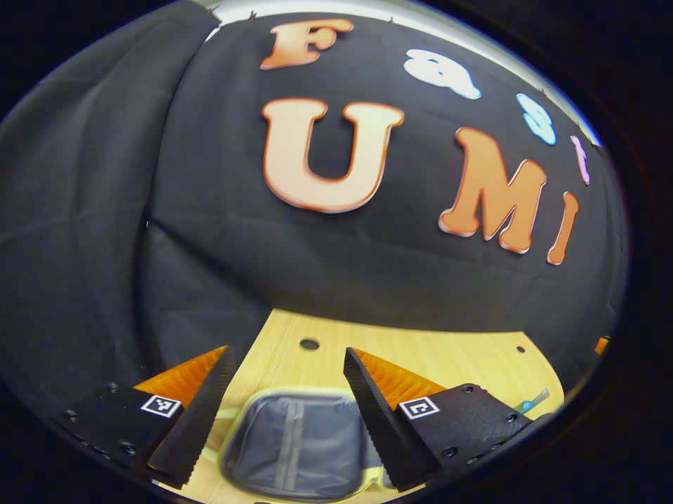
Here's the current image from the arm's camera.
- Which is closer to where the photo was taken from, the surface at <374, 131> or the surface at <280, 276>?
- The surface at <374, 131>.
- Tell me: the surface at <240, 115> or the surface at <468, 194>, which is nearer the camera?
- The surface at <240, 115>.
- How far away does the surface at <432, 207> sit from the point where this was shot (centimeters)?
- 53.7 cm.
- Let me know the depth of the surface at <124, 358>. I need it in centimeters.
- 34.8 cm.
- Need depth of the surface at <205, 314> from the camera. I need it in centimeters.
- 62.1 cm.
